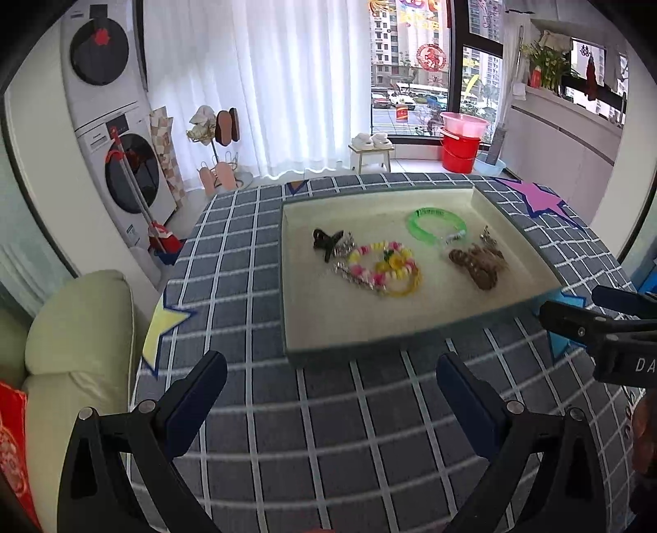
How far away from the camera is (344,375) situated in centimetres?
18.6

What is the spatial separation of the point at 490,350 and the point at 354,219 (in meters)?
0.224

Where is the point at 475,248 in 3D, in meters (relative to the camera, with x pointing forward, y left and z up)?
(0.252, -0.163, 0.036)

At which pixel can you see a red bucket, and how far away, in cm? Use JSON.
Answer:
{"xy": [460, 154], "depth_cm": 153.4}

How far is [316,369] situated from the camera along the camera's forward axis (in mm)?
192

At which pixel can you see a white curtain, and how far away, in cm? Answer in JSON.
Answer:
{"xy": [296, 82], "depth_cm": 126.8}

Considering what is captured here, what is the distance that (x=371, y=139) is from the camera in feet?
4.932

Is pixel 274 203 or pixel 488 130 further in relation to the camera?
pixel 488 130

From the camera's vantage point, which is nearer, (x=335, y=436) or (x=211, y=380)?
(x=211, y=380)

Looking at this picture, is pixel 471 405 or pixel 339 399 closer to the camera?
pixel 471 405

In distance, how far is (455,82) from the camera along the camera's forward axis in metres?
1.343

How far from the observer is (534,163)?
1.282 meters

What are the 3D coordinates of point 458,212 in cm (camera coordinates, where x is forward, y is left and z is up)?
(32.5, -18.5, 9.8)

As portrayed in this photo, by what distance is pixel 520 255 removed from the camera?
255 millimetres

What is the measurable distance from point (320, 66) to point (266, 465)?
6.029ft

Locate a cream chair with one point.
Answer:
[78,340]

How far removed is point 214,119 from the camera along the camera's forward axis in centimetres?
126.6

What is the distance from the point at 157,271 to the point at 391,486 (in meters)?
1.315

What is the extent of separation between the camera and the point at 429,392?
0.557 ft

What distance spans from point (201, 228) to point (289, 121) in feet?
4.993
